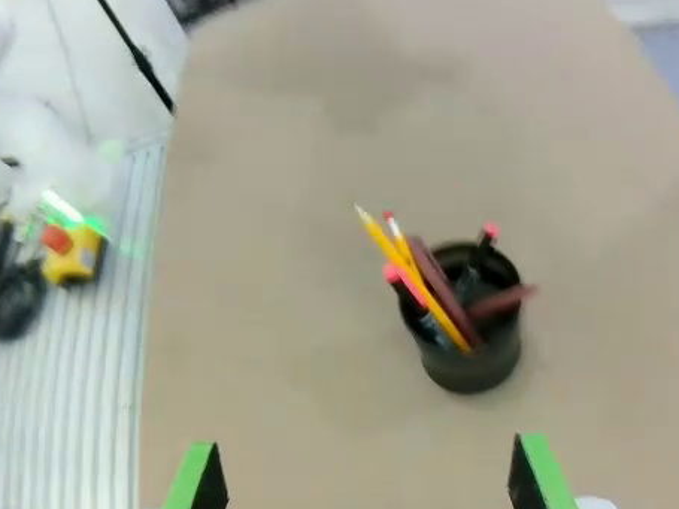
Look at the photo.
Camera distance of the pens seen at (433, 288)? Roughly is fine. -> 36 cm.
What is the true 3D distance from the pens seen at (433, 288) to the spot at (345, 482)? Roughly is fine. -> 17 cm.
Need the farther of the spot at (308, 124) and the spot at (651, 388) from the camera. -> The spot at (308, 124).
Assess if the spot at (73, 82) is at a larger distance from the camera than the spot at (345, 482). Yes or no? -> Yes.
Determine the additional camera distance of the spot at (161, 152) over the spot at (355, 391). Roughly is fine. -> 46 cm.
What depth does the camera see the spot at (236, 226) at? Roughly is fine. -> 57 cm.
distance from the spot at (308, 124) to the spot at (651, 388)? Roughly is fine. -> 46 cm.
